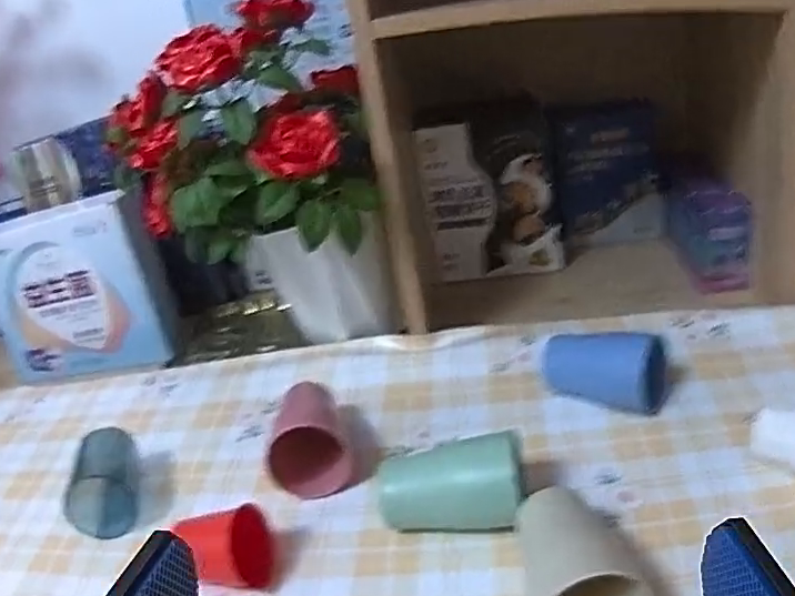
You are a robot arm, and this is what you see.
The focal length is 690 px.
If the red cup @ column 234, row 549 tows the teal cup @ column 463, row 484 behind it, which way is the pair heading in the image, left or right?
left

Placing a thin print of this photo face up on a lightbox and looking down, which side would the red cup @ column 234, row 549 appear on: right or left?
left

